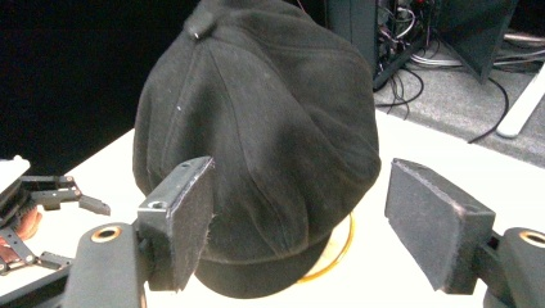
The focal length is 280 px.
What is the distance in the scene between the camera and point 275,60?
0.631 feet

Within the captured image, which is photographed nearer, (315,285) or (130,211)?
(315,285)

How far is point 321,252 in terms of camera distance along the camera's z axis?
0.809 ft

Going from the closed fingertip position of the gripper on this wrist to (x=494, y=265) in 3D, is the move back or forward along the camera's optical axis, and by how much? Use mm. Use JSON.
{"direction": "back", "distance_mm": 50}

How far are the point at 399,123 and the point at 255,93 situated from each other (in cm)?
33.7

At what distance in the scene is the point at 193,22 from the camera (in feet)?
0.542

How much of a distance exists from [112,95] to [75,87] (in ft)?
0.411

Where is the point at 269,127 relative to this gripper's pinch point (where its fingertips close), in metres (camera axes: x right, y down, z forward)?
(-0.010, -0.024, 0.047)

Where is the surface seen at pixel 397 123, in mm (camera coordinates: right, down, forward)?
(194, -48, 426)

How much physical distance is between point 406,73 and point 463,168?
1.338 meters

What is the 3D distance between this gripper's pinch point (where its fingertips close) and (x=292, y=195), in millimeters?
63

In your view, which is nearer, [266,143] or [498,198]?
[266,143]

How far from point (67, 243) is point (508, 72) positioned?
5.865 ft

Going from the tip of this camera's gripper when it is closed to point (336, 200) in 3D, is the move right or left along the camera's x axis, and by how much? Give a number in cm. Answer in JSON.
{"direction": "right", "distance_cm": 3.4}

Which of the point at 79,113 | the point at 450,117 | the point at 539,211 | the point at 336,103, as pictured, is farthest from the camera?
the point at 450,117

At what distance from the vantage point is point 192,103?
0.165 m

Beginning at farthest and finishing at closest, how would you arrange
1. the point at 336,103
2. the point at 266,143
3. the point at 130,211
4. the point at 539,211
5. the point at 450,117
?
1. the point at 450,117
2. the point at 130,211
3. the point at 539,211
4. the point at 336,103
5. the point at 266,143

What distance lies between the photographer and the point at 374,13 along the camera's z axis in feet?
3.823

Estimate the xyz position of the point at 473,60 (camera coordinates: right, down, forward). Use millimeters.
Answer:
(884, -411, 1209)

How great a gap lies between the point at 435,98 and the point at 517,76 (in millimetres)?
373

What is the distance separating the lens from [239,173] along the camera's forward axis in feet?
0.548

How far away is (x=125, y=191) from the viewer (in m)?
0.478

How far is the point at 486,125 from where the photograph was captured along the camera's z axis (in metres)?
1.167

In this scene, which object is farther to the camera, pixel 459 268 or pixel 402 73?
pixel 402 73

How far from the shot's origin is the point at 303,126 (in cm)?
16.2

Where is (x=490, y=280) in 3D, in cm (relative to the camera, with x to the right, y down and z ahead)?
(5.0, 2.9, 6.3)

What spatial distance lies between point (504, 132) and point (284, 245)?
50.65 inches
